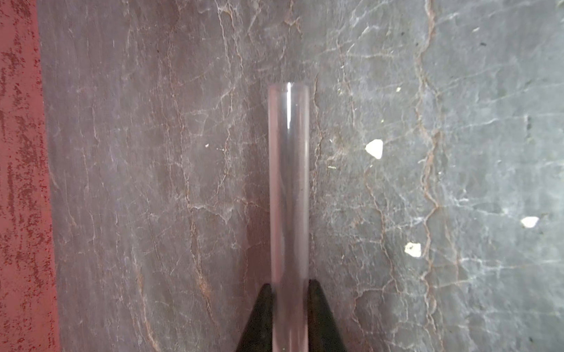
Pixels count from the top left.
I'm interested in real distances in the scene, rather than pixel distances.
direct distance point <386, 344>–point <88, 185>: 34.7 centimetres
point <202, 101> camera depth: 17.6 centimetres
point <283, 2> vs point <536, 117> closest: Point <536, 117>
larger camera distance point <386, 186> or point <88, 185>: Point <88, 185>
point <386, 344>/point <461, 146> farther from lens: Point <386, 344>
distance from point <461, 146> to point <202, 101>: 16.3 centimetres
